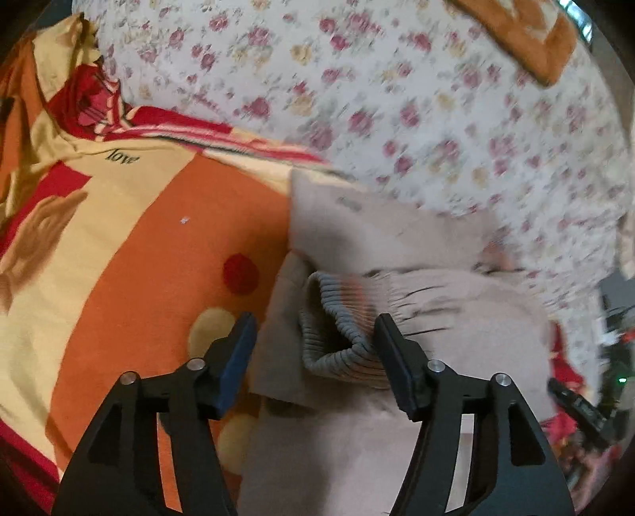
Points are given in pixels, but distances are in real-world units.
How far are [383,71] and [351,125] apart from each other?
7.8 cm

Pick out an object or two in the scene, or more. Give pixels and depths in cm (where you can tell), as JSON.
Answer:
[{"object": "orange patterned cloth", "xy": [528, 35]}, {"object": "white floral quilt", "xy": [397, 99], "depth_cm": 21.6}, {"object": "beige sweatshirt", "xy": [397, 246], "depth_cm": 21.2}]

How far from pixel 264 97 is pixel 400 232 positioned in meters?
0.202

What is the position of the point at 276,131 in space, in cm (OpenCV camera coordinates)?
(-4.1, -14.0, 23.9)

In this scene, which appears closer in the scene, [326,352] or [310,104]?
[326,352]

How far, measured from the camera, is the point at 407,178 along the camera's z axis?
0.848ft

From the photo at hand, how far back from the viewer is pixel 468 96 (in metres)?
0.206

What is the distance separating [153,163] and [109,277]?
0.408ft

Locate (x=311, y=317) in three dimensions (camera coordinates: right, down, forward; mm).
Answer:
(-1, 31, 131)

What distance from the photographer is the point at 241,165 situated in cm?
22.7

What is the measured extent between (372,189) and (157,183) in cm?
22.5

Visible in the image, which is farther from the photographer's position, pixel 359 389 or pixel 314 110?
pixel 314 110

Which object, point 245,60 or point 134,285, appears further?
point 245,60

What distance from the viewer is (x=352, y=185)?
0.853ft

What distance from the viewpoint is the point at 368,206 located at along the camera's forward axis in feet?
0.751

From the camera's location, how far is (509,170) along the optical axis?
0.245 m

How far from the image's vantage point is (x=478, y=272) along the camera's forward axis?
0.297 metres

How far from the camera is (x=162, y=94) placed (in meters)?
0.206
